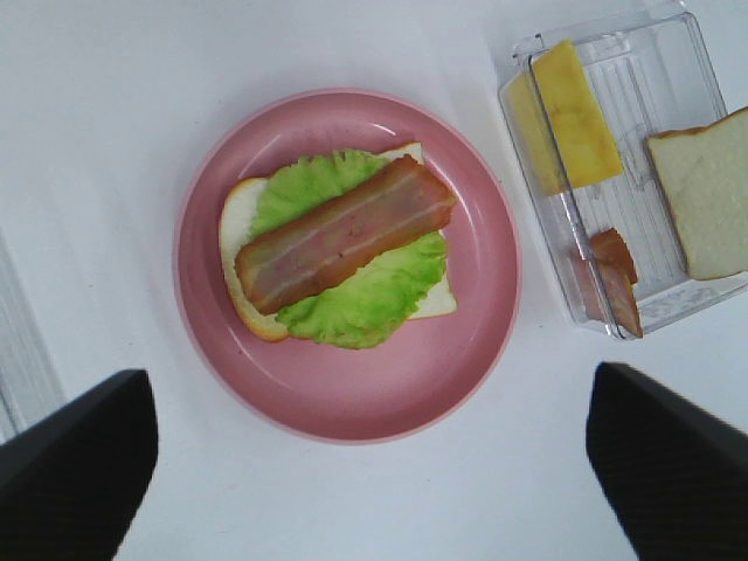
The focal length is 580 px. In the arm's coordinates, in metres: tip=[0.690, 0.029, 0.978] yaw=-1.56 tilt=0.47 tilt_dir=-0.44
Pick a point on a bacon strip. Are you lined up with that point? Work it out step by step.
Bacon strip: pixel (307, 256)
Going straight down, the gripper lands at: (281, 330)
Offset right in the picture ~ 0.013 m
Offset up in the picture ~ 0.042 m
Picture right, in the arm's axes = (cos(yaw), sin(yaw)) = (cos(-1.56), sin(-1.56)) = (0.011, -1.000)
Picture up, in the arm's axes = (-sin(yaw), cos(yaw)) = (1.000, 0.011)
Move = offset right * picture right + offset up * picture up = 0.013 * (0.011, -1.000) + 0.042 * (1.000, 0.011) = (0.042, -0.013) m
Goal = tip + move = (0.690, 0.029) + (0.042, -0.013) = (0.732, 0.016) m
Length of the move = sqrt(0.042**2 + (-0.013)**2) = 0.044 m
Lined up (within 0.02 m)? 0.044 >= 0.02, so no
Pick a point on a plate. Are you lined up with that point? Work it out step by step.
Plate: pixel (388, 390)
Going straight down, the gripper lands at: (281, 330)
Offset right in the picture ~ 0.069 m
Offset up in the picture ~ -0.039 m
Picture right, in the arm's axes = (cos(yaw), sin(yaw)) = (cos(-1.56), sin(-1.56)) = (0.011, -1.000)
Picture up, in the arm's axes = (-sin(yaw), cos(yaw)) = (1.000, 0.011)
Move = offset right * picture right + offset up * picture up = 0.069 * (0.011, -1.000) + (-0.039) * (1.000, 0.011) = (-0.038, -0.069) m
Goal = tip + move = (0.690, 0.029) + (-0.038, -0.069) = (0.652, -0.040) m
Length of the move = sqrt((-0.038)**2 + (-0.069)**2) = 0.079 m
Lined up (within 0.02 m)? 0.079 >= 0.02, so no
